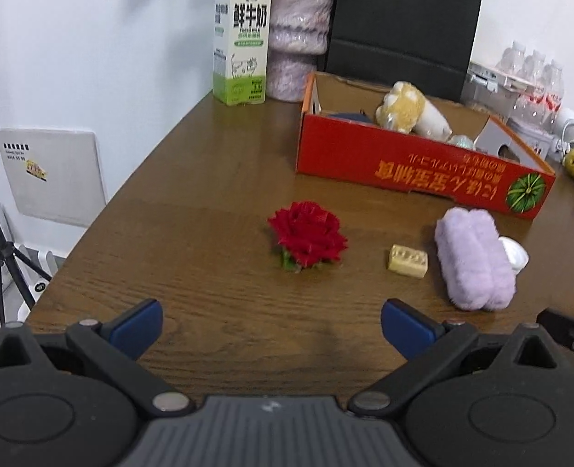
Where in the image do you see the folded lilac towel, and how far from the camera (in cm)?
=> <473, 263>, 23.0 cm
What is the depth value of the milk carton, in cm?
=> Approximately 47.6 cm.
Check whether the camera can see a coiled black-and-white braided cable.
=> no
